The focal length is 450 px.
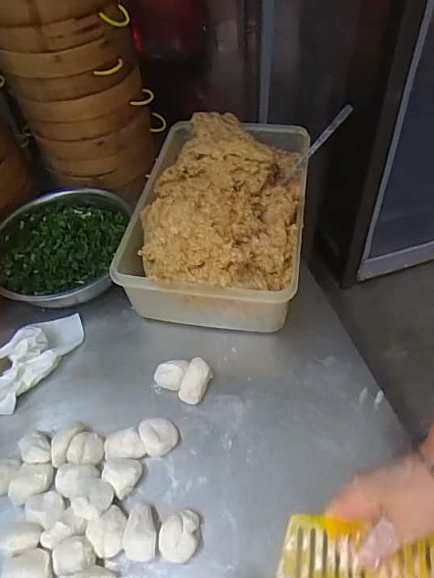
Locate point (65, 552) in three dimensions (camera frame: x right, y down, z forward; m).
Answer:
(-0.133, 0.231, 0.408)

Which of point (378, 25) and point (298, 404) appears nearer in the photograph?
point (298, 404)

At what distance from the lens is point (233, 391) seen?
0.514m

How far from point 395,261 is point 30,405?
4.105 feet

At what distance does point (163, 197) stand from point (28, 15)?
0.242m

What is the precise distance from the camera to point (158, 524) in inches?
16.99

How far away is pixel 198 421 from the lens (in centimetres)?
49.4

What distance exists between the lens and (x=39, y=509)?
43.6 centimetres

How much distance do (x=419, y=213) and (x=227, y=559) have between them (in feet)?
4.037

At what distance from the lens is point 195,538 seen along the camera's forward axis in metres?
0.416

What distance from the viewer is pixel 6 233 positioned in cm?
62.4

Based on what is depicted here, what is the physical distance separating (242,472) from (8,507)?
0.234 metres

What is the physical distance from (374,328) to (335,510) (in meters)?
1.132

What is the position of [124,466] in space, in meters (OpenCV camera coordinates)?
(-0.090, 0.174, 0.451)

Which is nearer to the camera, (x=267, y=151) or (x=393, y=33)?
(x=267, y=151)

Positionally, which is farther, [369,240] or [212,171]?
[369,240]

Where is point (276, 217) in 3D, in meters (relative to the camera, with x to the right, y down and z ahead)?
(0.071, -0.086, 0.531)

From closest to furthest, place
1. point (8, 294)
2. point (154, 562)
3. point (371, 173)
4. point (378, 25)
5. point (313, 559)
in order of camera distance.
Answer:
point (313, 559) → point (154, 562) → point (8, 294) → point (378, 25) → point (371, 173)

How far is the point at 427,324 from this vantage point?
4.683 feet

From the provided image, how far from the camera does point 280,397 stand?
1.647 feet

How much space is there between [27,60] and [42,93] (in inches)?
1.70

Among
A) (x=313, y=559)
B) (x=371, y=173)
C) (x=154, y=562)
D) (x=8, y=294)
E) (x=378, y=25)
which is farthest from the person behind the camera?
(x=371, y=173)

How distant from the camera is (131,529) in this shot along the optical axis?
0.414 meters
